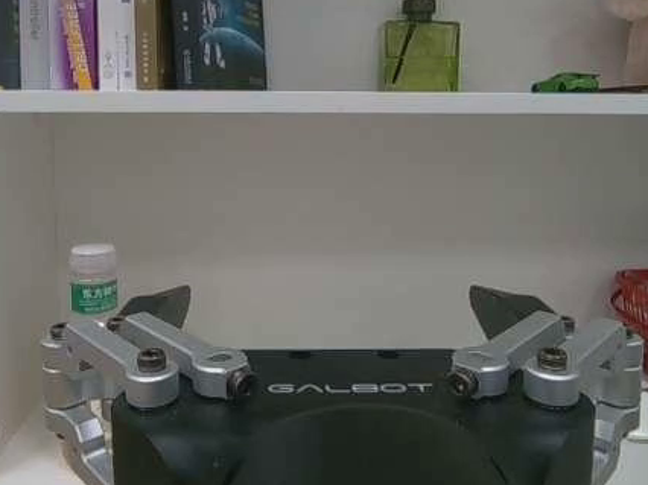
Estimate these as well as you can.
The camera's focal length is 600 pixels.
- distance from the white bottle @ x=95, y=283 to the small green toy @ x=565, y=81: 50.2 centimetres
